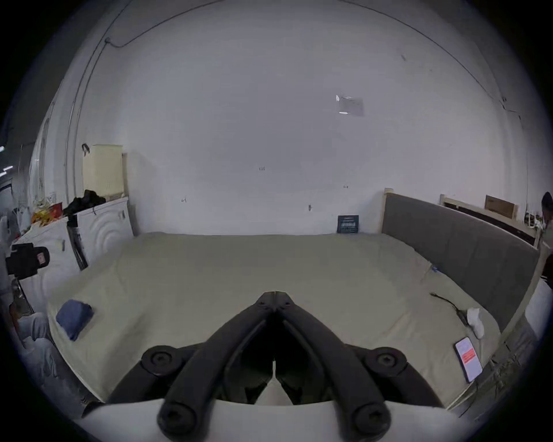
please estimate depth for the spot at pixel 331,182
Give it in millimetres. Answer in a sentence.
The spot at pixel 331,182 lies at roughly 1118 millimetres from the camera.
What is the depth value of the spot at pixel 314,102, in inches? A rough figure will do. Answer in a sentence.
Seen from the camera, the spot at pixel 314,102 lies at a depth of 38 inches.
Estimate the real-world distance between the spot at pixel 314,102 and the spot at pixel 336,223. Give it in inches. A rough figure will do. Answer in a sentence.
Taking depth into account, the spot at pixel 314,102 and the spot at pixel 336,223 are 36 inches apart.
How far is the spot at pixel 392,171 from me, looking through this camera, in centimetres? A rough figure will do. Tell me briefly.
The depth of the spot at pixel 392,171 is 107 centimetres.
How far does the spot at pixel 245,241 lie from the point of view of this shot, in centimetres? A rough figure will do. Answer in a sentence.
The distance from the camera to the spot at pixel 245,241 is 104 centimetres.
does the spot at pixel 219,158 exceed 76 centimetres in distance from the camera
Yep
